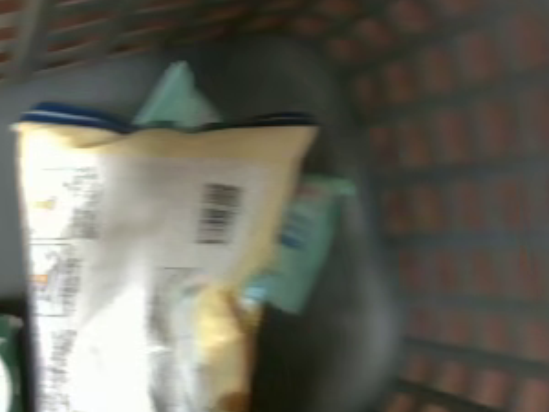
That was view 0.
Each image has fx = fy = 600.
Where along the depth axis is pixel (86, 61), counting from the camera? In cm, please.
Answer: 27.0
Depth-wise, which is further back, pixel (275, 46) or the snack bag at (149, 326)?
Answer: pixel (275, 46)
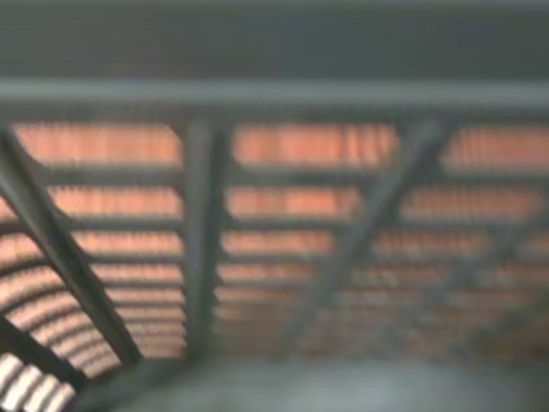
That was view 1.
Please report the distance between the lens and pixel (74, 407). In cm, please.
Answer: 27.1
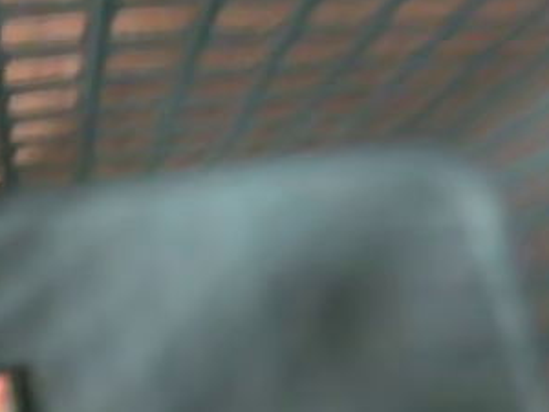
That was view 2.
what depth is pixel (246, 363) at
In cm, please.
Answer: 31.4
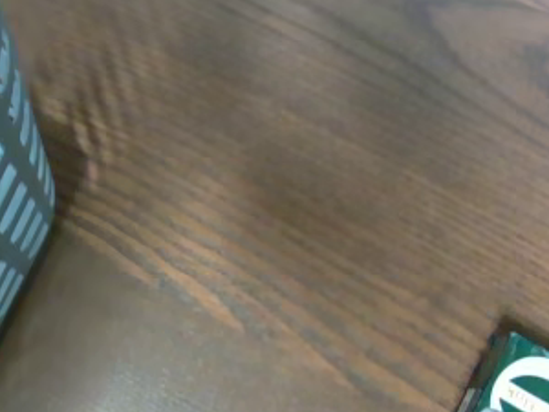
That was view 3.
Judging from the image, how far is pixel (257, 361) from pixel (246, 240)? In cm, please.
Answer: 7.4
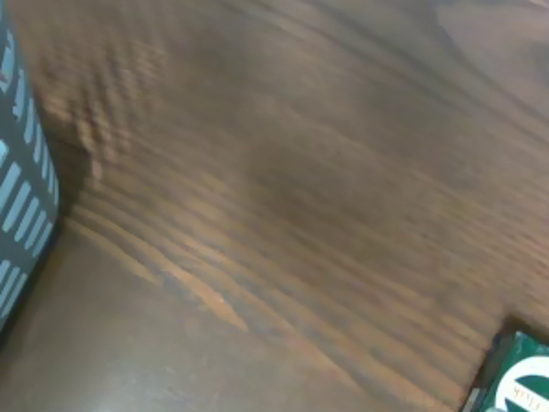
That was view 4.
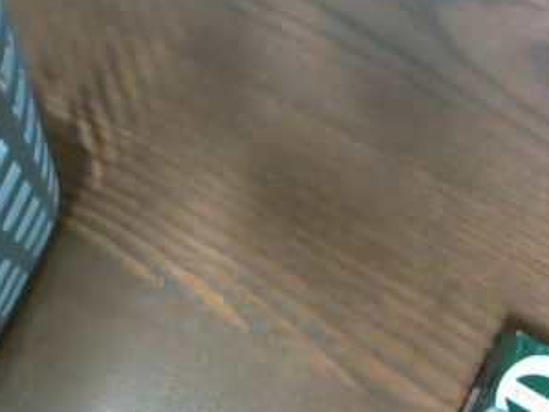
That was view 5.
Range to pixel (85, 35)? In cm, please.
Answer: 40.0
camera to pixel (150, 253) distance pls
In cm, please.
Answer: 36.3
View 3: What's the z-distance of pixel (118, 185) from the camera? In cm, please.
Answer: 37.3
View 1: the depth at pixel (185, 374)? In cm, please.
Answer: 28.6
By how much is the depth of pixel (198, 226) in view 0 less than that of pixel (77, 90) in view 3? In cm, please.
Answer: 12.3
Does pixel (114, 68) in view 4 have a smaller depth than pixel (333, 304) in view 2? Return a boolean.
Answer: false
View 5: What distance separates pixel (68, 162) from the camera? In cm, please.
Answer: 37.3
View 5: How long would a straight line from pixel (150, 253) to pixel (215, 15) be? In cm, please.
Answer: 17.1
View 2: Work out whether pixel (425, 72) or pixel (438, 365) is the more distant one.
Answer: pixel (438, 365)
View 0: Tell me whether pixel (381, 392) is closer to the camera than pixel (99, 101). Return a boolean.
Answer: false
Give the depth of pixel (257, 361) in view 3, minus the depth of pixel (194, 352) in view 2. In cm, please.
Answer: 4.8
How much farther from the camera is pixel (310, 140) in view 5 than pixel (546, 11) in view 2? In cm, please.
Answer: 12.3
